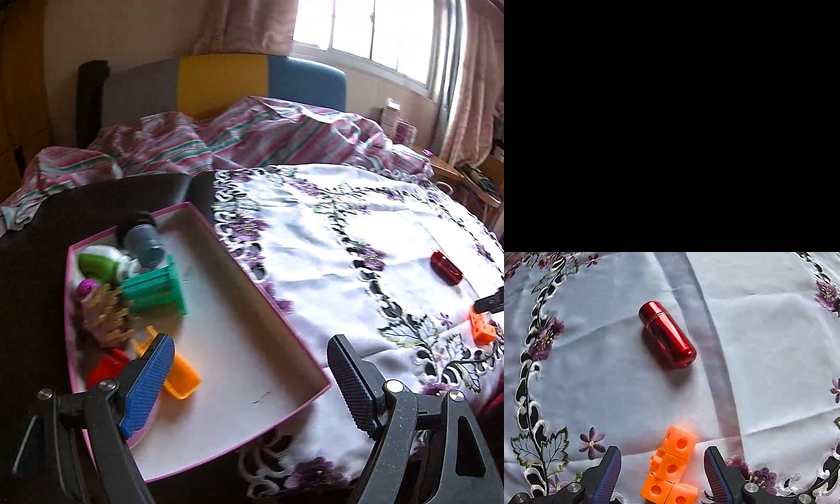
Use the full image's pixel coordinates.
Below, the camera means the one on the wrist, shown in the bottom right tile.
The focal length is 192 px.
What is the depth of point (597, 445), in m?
0.165
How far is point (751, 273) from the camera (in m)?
0.189
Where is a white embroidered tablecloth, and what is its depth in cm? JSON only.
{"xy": [760, 336], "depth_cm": 17.0}
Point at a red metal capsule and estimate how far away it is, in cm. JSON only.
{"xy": [666, 334], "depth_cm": 16.0}
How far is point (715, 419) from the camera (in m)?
0.158
